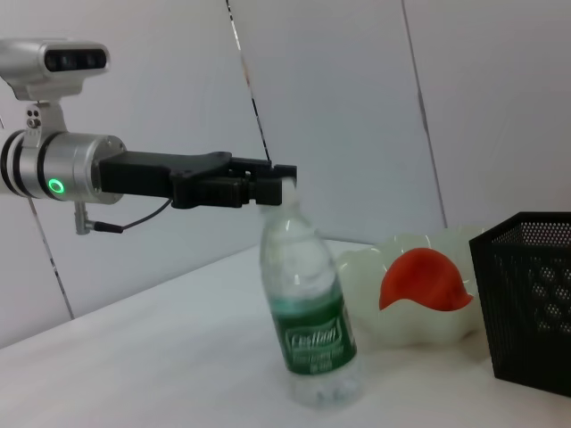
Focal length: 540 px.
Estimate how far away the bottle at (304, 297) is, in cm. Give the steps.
Actual span ~ 15.8 cm
Edges: (281, 205), (332, 404)
Apparent span = sqrt((332 - 281)**2 + (404 - 205)**2) = 205 px
Distance from the camera = focal length * actual span / apparent span = 540 * 15.8 / 205 = 41.6 cm
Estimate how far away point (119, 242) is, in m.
0.886
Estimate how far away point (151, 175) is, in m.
0.393
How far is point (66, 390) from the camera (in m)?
0.583
